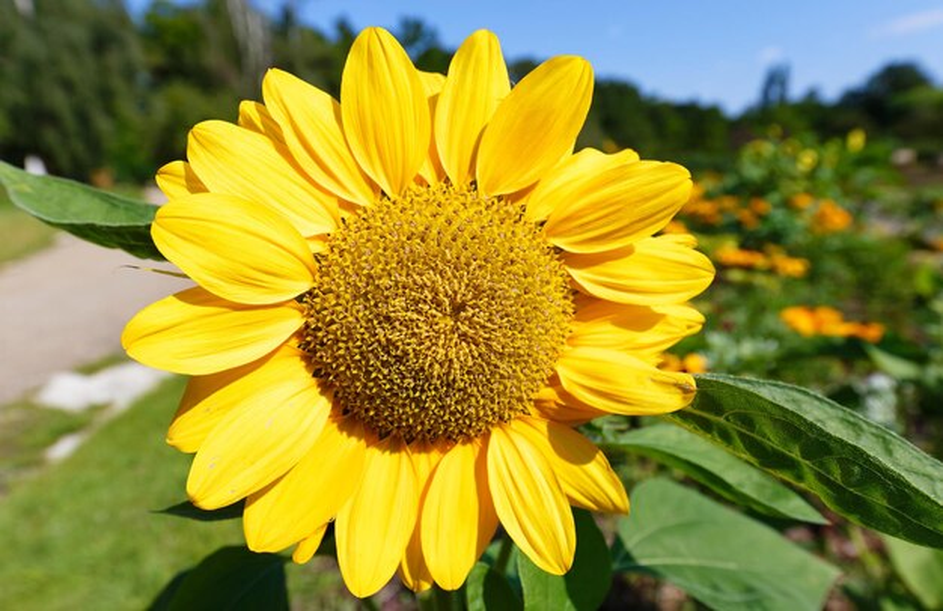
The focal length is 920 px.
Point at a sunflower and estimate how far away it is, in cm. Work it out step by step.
Position in the image: (416, 309)
Opposite edges: (190, 471), (674, 164)
Size in pixels = √((674 - 190)² + (471 - 164)²) = 573 px
Actual size ≈ 17.1 cm
Depth = focal length × actual size / size in pixels = 920 × 17.1 / 573 = 27.5 cm
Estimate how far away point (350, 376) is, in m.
0.276
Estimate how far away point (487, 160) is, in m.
0.282
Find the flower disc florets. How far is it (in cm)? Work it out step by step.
Position in the image: (436, 315)
Opposite edges: (312, 360), (562, 267)
Size in pixels = √((562 - 312)² + (360 - 267)²) = 267 px
Actual size ≈ 8.0 cm
Depth = focal length × actual size / size in pixels = 920 × 8.0 / 267 = 27.6 cm
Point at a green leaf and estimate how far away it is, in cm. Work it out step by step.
Position in the image: (717, 471)
Opposite edges: (621, 434), (826, 521)
Size in pixels = √((826 - 621)² + (521 - 434)²) = 223 px
Actual size ≈ 7.5 cm
Depth = focal length × actual size / size in pixels = 920 × 7.5 / 223 = 30.9 cm
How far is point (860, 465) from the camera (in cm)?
23.0
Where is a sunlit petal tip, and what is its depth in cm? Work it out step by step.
Position in the image: (207, 333)
Opposite edges: (121, 339), (303, 322)
Size in pixels = √((303 - 121)² + (339 - 322)²) = 183 px
Actual size ≈ 5.1 cm
Depth = focal length × actual size / size in pixels = 920 × 5.1 / 183 = 25.6 cm
